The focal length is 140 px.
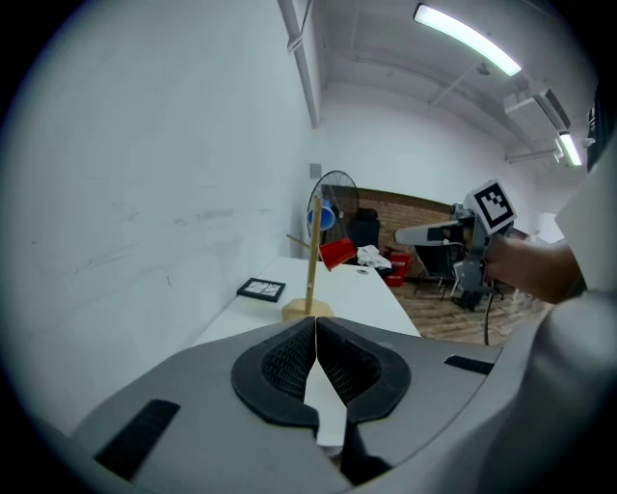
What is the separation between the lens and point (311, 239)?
0.359 m

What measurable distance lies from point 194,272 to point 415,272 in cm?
289.0

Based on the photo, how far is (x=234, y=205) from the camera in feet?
1.393

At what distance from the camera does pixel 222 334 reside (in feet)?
1.006

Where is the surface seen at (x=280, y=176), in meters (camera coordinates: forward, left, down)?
(0.782, 0.179, -0.407)

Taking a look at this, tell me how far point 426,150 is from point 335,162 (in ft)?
4.704

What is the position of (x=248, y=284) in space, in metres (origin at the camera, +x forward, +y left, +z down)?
(0.534, 0.245, 0.146)

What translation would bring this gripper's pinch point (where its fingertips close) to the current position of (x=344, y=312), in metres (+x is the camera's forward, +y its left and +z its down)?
(0.342, -0.102, 0.163)

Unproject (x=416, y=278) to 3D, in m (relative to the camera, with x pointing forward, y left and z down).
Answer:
(2.244, -1.885, 0.565)

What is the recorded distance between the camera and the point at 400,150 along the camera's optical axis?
1.660 metres

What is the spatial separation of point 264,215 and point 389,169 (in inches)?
76.71

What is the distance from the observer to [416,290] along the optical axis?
193.0cm

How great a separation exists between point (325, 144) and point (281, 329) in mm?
2211

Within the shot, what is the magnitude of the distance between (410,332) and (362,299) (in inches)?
8.24

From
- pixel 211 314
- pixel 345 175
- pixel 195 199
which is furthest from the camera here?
pixel 345 175

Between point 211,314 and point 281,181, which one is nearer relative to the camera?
point 211,314

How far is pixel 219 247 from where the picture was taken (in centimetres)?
37.6

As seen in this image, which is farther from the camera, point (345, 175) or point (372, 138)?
point (372, 138)

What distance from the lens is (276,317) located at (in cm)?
40.1

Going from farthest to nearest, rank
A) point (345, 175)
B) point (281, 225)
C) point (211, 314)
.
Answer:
1. point (345, 175)
2. point (281, 225)
3. point (211, 314)

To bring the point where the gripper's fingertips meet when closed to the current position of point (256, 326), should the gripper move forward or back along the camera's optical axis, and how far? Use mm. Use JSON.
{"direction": "forward", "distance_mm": 248}

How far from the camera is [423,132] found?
5.028 ft

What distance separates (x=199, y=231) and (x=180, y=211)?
69 millimetres

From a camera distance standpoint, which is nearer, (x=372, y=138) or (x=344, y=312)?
(x=344, y=312)

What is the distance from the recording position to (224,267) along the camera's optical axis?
0.405 metres

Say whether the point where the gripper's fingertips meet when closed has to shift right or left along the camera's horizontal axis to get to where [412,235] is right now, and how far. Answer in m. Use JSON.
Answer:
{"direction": "right", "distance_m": 0.141}

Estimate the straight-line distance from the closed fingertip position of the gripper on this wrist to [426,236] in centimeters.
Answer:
18.6
